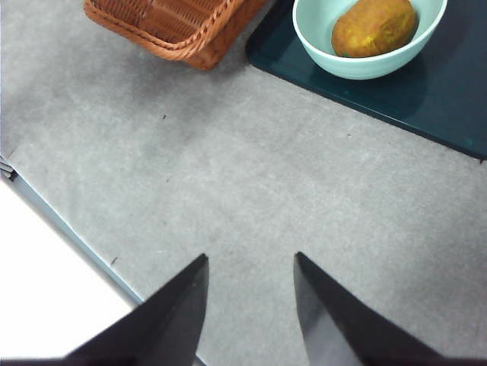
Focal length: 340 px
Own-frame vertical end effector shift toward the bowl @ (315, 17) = Up
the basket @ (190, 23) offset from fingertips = 69 mm left; 99 mm up; 341 mm forward
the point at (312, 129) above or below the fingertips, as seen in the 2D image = Above
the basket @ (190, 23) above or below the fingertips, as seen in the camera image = Above
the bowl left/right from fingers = 60 mm right
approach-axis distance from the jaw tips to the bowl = 246 mm
